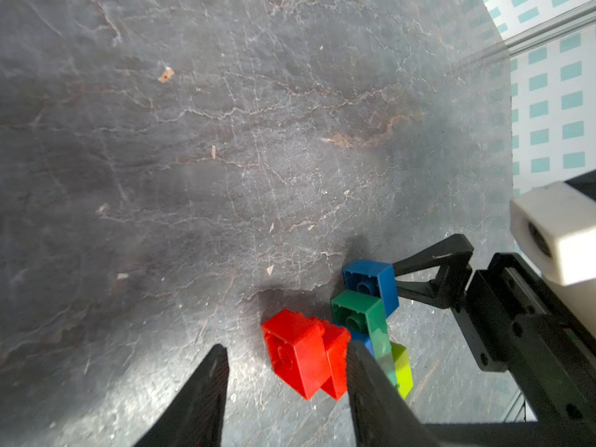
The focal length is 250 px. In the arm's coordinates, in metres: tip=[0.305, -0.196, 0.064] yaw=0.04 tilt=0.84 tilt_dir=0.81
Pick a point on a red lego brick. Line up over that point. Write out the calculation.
Red lego brick: at (291, 332)
Going straight down, the gripper lands at: (224, 322)
Offset right in the picture ≈ 0.031 m
Offset up in the picture ≈ -0.006 m
Picture right, in the arm's axes = (cos(yaw), sin(yaw)) = (cos(0.04), sin(0.04)) = (0.999, 0.040)
Picture up, in the arm's axes = (-sin(yaw), cos(yaw)) = (-0.040, 0.999)
Move = offset right * picture right + offset up * picture up = 0.031 * (0.999, 0.040) + (-0.006) * (-0.040, 0.999) = (0.031, -0.005) m
New position = tip + move = (0.305, -0.196) + (0.031, -0.005) = (0.336, -0.201) m
Length of the move = sqrt(0.031^2 + (-0.005)^2) = 0.031 m
Lined up to begin with (within 0.02 m)? 0.031 >= 0.02, so no
